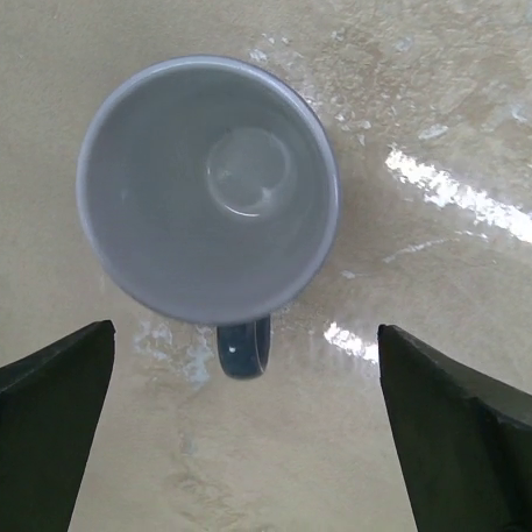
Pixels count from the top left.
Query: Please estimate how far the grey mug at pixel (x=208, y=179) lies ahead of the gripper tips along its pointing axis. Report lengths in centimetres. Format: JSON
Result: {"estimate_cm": 8.1}
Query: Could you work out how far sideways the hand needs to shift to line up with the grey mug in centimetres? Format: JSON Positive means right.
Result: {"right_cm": -1.8}
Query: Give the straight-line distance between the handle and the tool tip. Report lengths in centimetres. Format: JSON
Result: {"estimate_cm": 0.5}
